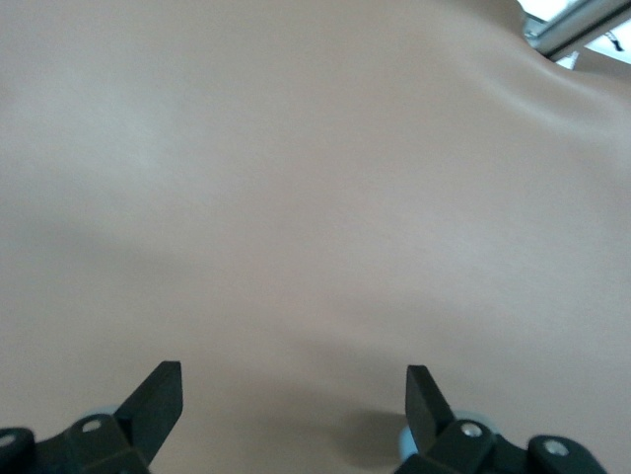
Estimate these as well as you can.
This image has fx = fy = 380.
**Estimate depth: the spot at (540, 279).
[1] 73.9 centimetres
[2] 51.3 centimetres**
2

**Depth of the spot at (155, 61) from the viewer?
[1] 66.0 centimetres
[2] 32.1 centimetres
[3] 46.1 centimetres**
3

**How far are the spot at (85, 73) and the spot at (153, 279) from each other?
[1] 26.1 centimetres
[2] 39.3 centimetres**
1

**How much distance separates the camera from the spot at (85, 73)?
[1] 45.5 centimetres
[2] 30.9 centimetres**
1

